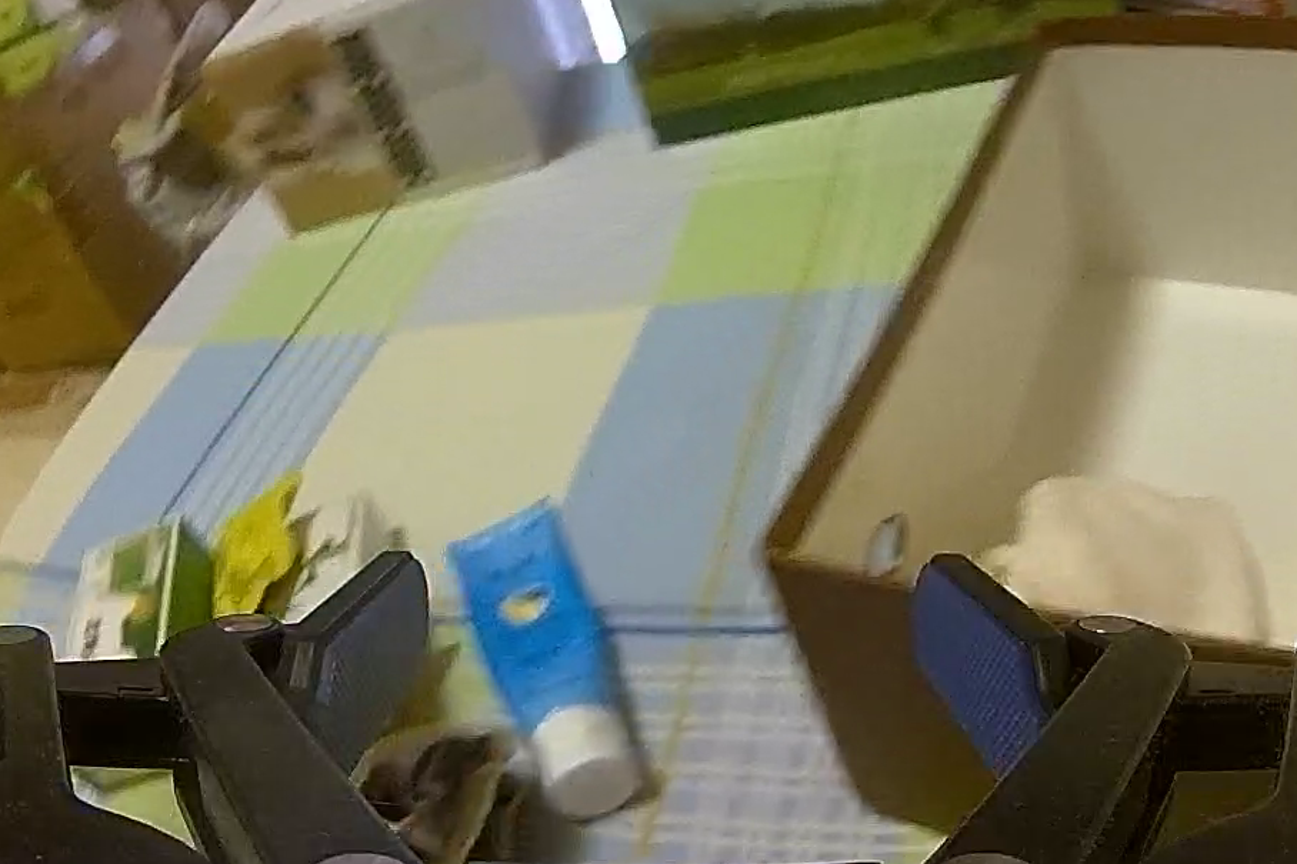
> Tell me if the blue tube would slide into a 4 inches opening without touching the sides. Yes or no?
Yes
